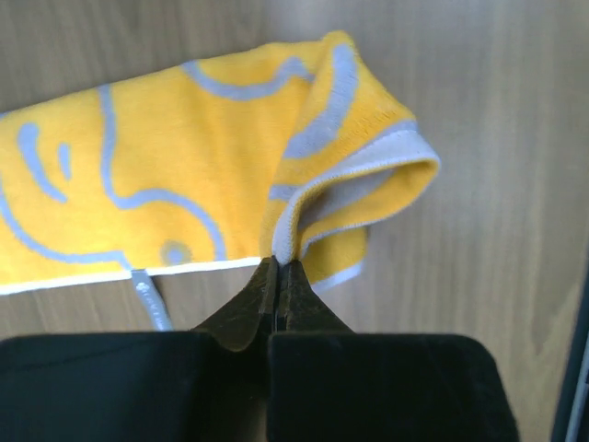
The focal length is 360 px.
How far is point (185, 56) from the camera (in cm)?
20.2
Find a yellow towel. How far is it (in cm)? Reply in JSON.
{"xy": [219, 161], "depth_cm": 20.9}
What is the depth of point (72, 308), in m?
0.28
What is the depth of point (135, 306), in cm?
26.7
